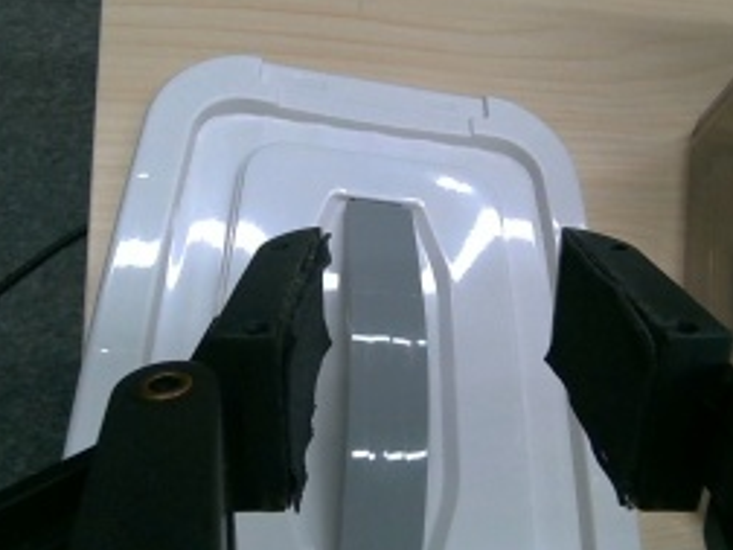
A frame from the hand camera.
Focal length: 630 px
Q1. The spot at pixel <152, 167> or the spot at pixel <138, 394>, which one's closer?
(a) the spot at pixel <152, 167>
(b) the spot at pixel <138, 394>
A1. b

Q2. Which one is more distant from the lens: the white lid near <213, 193> or the spot at pixel <379, 391>?
(a) the white lid near <213, 193>
(b) the spot at pixel <379, 391>
A2. a

Q3. Need to know if the spot at pixel <111, 257> is further from the camera than the spot at pixel <365, 178>.
(a) Yes
(b) No
A3. b

Q4. At what distance from the camera does the spot at pixel <74, 213> appear?
(a) 8.4 cm
(b) 84.0 cm
(c) 39.0 cm
(d) 18.1 cm
A4. b

